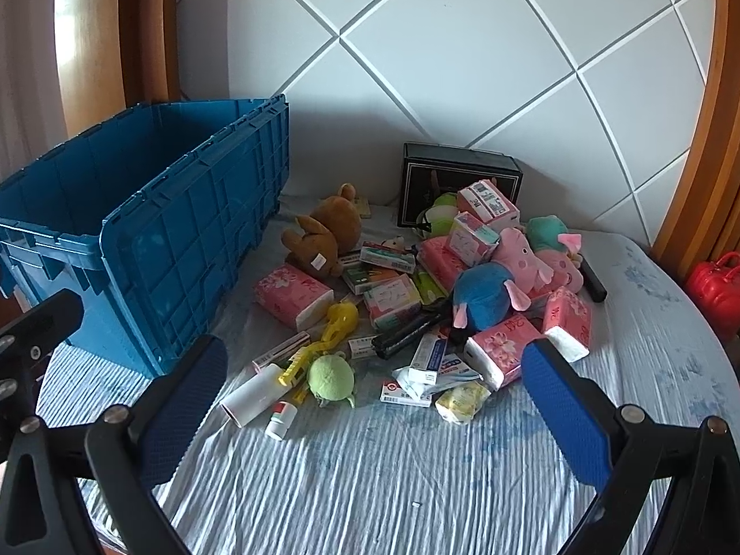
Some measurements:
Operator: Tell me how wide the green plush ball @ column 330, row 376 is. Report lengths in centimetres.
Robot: About 6.4 cm
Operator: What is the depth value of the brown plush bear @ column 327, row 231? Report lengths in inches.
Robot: About 25.5 in
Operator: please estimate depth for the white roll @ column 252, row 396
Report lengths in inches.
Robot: About 16.3 in
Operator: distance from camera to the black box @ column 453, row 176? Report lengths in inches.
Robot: About 30.1 in
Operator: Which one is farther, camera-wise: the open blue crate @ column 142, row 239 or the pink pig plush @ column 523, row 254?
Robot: The pink pig plush
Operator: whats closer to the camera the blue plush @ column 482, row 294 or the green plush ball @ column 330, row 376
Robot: The green plush ball
